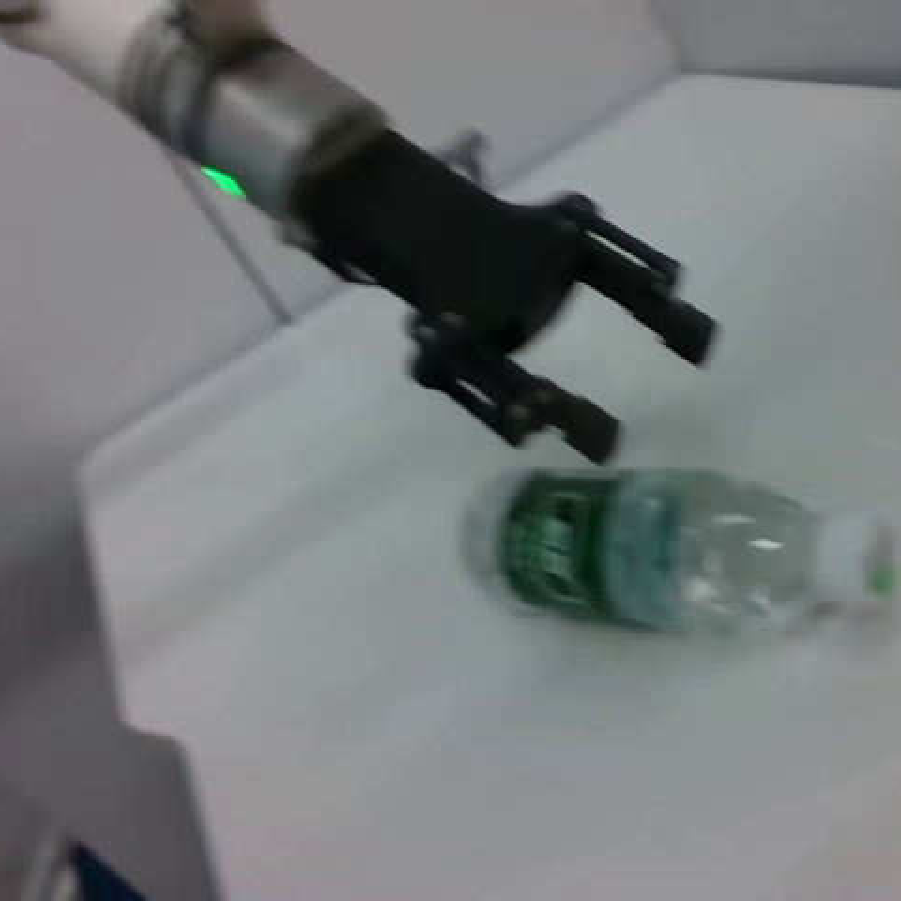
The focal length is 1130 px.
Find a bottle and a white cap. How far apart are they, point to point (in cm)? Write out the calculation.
Bottle: pixel (663, 549), depth ~ 40.1 cm
White cap: pixel (856, 573), depth ~ 37.4 cm
Offset in the image plane ~ 6.2 cm
Depth offset = 40.1 - 37.4 = 2.7 cm
Distance = sqrt(offset in the image plane**2 + depth offset**2) = sqrt(6.2**2 + 2.7**2) = 6.8 cm
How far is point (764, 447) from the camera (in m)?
0.511
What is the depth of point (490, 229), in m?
0.391
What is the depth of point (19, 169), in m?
0.811
